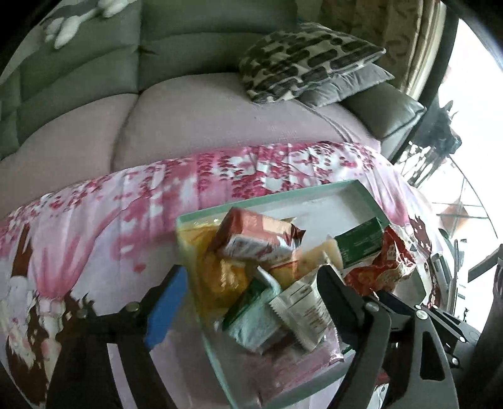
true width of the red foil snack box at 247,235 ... 1.6 inches
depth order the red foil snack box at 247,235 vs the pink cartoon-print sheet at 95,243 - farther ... The pink cartoon-print sheet
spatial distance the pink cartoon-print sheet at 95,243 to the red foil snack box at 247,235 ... 8.7 inches
